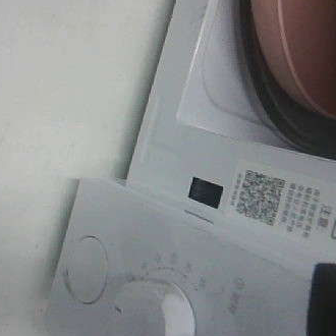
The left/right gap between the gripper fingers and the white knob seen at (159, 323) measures 1.2 centimeters to the right.
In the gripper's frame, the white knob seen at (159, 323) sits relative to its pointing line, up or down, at 6.5 centimeters down.
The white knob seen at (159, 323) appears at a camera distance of 21.2 centimeters.
